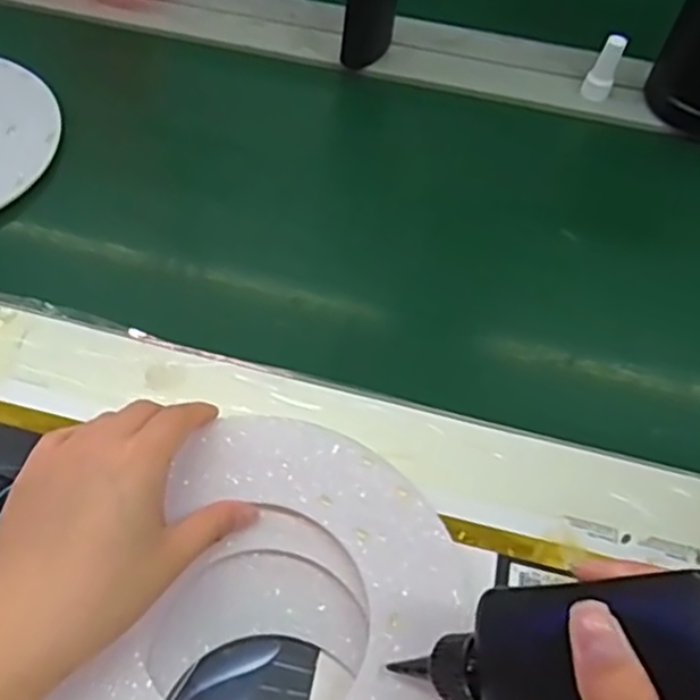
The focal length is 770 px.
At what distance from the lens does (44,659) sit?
11.07 inches

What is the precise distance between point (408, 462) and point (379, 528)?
0.058m

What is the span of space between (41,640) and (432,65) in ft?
1.736

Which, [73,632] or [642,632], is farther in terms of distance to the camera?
[73,632]

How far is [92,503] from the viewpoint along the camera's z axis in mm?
301

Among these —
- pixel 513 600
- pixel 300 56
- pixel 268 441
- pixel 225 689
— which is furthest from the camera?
pixel 300 56

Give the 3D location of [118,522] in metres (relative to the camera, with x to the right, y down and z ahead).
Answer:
(-0.092, 0.069, 0.302)

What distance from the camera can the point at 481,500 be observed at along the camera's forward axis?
42.1 centimetres

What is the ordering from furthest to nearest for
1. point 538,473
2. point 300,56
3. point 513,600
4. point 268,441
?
point 300,56 → point 538,473 → point 268,441 → point 513,600

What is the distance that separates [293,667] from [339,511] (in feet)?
0.245

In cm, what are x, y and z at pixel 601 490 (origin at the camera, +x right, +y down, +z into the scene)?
(13.5, 7.6, 43.9)

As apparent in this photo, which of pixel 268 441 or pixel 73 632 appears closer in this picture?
pixel 73 632

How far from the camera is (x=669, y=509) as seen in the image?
0.435 metres

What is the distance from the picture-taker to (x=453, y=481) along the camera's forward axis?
1.390ft

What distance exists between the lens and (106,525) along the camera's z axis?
0.984 ft

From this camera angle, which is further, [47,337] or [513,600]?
[47,337]

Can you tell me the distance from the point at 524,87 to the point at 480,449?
1.111 feet

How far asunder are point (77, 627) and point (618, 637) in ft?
0.623

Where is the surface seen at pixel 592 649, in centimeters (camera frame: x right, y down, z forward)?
(7.1, 8.8, 24.0)

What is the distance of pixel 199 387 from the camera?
443 mm

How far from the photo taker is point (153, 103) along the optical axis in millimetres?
646

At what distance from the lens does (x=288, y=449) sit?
393 millimetres

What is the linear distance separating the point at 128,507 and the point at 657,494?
0.937 ft
